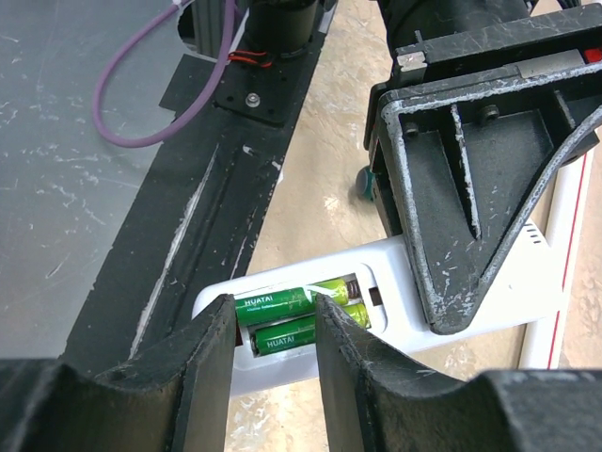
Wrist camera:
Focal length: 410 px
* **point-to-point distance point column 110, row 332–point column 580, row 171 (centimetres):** 42.5
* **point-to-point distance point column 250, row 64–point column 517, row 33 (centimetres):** 29.2
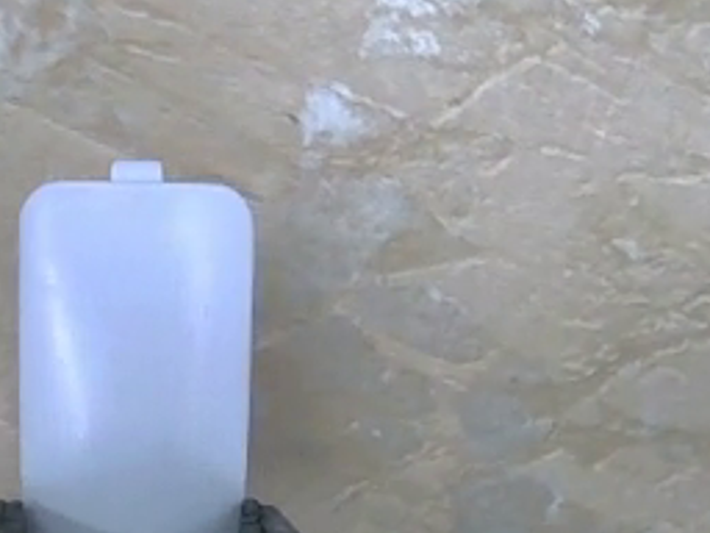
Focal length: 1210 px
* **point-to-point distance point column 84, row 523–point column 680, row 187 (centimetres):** 9.6
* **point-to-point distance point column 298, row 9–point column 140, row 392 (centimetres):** 6.1
